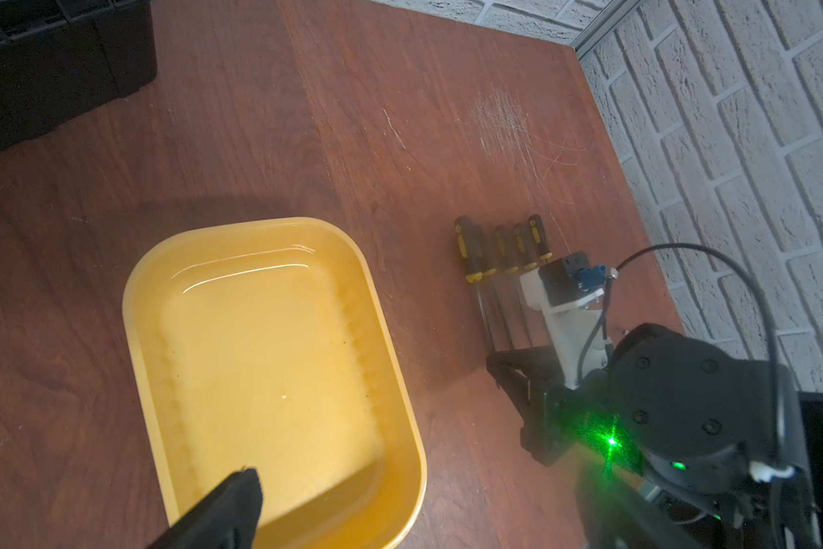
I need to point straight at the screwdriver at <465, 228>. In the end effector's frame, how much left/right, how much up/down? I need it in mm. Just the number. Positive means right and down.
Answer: [56, 50]
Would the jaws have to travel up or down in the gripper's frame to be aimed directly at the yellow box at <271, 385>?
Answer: down
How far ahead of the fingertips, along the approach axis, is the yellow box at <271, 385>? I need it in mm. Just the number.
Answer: 166
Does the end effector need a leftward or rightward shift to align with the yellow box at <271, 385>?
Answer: left
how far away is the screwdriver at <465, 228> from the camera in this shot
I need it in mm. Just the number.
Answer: 442
